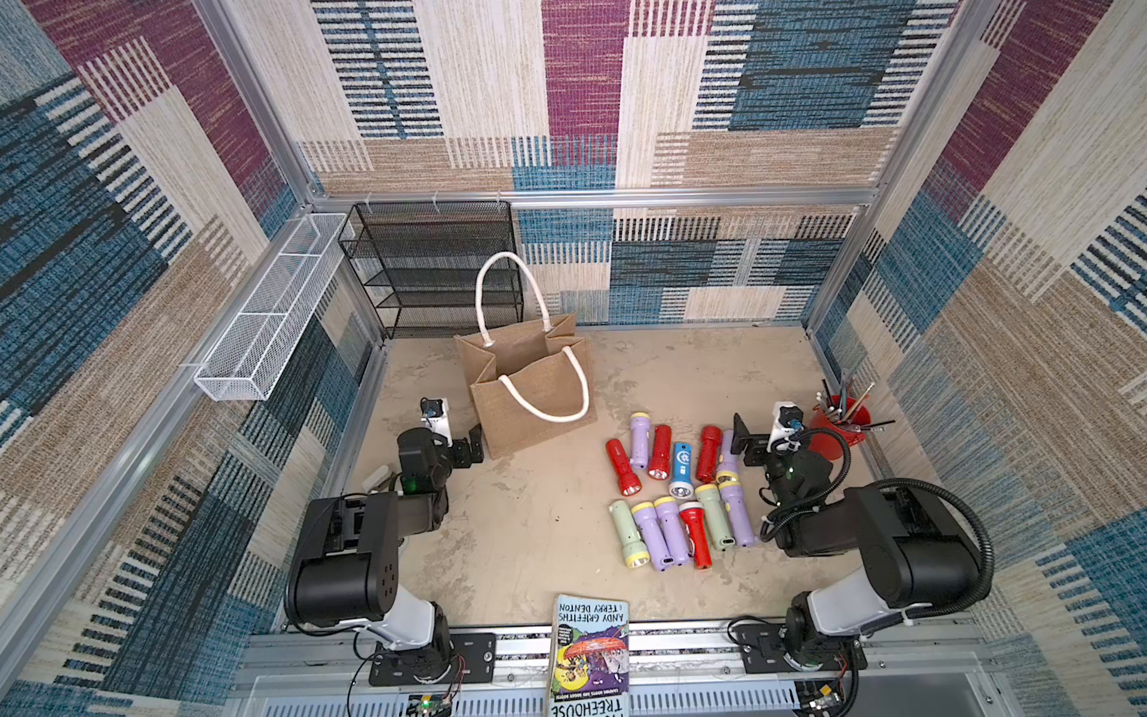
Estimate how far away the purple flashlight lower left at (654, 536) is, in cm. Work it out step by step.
Edges: (640, 503), (668, 570)
Real size ≈ 12.8 cm
Size in the image = √((668 - 640)² + (570 - 503)²) = 73 px
Focal length ≈ 450 px
Depth = focal length × real size / size in the image = 450 × 12.8 / 73 = 78.9 cm
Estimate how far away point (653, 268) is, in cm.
113.4
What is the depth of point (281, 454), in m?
0.867
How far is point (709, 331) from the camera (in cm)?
122.4
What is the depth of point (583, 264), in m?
1.120
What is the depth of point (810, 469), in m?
0.706
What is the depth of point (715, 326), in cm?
126.6
